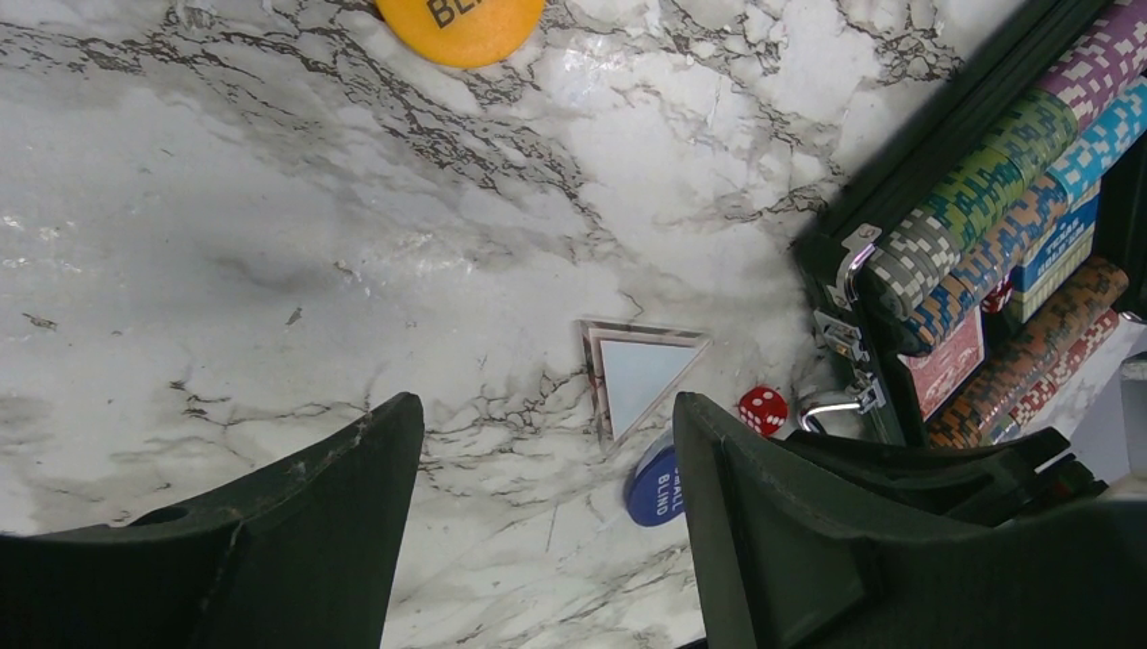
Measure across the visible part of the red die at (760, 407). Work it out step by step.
Real size ≈ 2.3 cm
Opposite edges: (746, 393), (780, 426)
Size in pixels = √((780 - 746)² + (426 - 393)²) = 47 px
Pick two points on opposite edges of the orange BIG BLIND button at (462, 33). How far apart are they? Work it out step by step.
Real size ≈ 3.6 cm
Opposite edges: (395, 33), (529, 33)
Size in pixels = 529 - 395 = 134 px
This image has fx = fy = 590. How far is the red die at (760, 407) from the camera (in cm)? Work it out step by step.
Depth = focal length · real size / size in pixels = 590 · 2.3 / 47 = 28.9 cm
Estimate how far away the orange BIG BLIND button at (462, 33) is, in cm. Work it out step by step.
Depth = focal length · real size / size in pixels = 590 · 3.6 / 134 = 15.9 cm
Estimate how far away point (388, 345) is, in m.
0.189
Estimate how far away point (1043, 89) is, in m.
0.248
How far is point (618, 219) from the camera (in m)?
0.212
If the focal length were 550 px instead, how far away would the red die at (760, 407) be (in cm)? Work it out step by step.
Depth = focal length · real size / size in pixels = 550 · 2.3 / 47 = 26.9 cm
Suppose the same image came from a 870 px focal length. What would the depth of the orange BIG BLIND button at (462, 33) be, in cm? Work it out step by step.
Depth = focal length · real size / size in pixels = 870 · 3.6 / 134 = 23.4 cm
